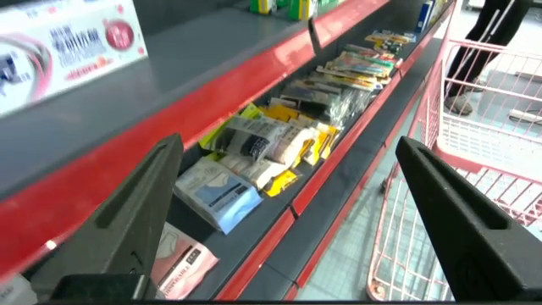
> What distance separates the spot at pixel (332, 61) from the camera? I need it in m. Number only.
1.150
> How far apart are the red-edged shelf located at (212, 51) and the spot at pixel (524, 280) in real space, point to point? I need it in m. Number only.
0.311
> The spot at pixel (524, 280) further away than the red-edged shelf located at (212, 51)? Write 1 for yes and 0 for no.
0
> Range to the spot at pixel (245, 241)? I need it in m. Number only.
0.605
